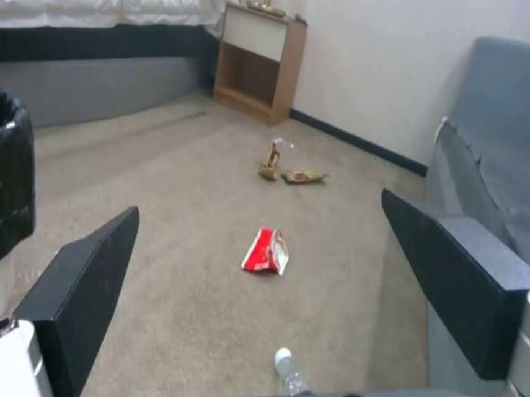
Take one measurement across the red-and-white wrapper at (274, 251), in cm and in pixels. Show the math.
Real size ≈ 10.6 cm
Endpoints: (250, 248), (288, 253)
Size in pixels = √((288 − 250)² + (253 − 248)²) = 38 px
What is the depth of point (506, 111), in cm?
130.7
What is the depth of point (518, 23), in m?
1.375
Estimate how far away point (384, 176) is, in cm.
153.0
